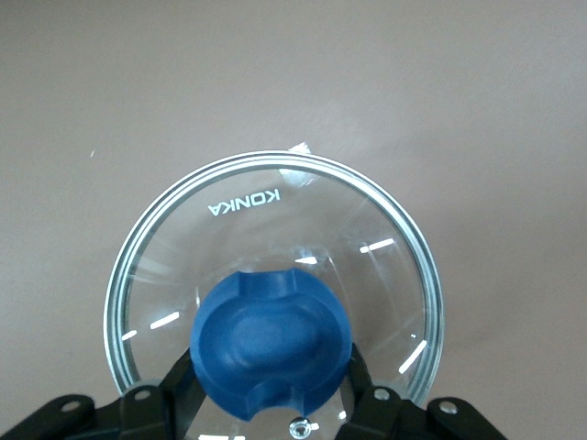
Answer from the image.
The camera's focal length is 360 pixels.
Q1. Which is nearer to us in this shot, the lid seen at column 275, row 215 or the knob seen at column 270, row 342?
A1. The knob

Q2. From where this photo was taken, how far away is pixel column 391, row 347? Use centimetres. A rough figure will do.
A2. 28 cm

Q3. Guess how far pixel column 470, row 391 is from the lens. Use centimetres. A rough figure will do.
A3. 29 cm

Q4. Need depth of pixel column 27, row 205 from the camera. Use centimetres. A rough figure will do.
A4. 28 cm

